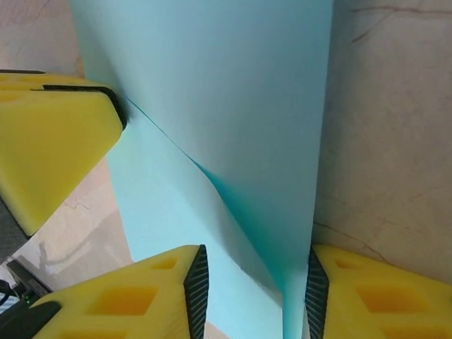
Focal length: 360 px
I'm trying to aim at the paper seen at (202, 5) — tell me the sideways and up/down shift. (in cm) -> 1 to the left, then 6 up
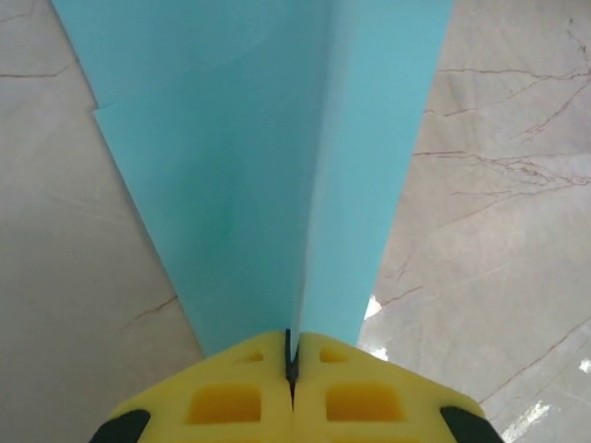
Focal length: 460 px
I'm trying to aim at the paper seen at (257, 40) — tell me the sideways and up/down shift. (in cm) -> 1 to the left, then 6 up
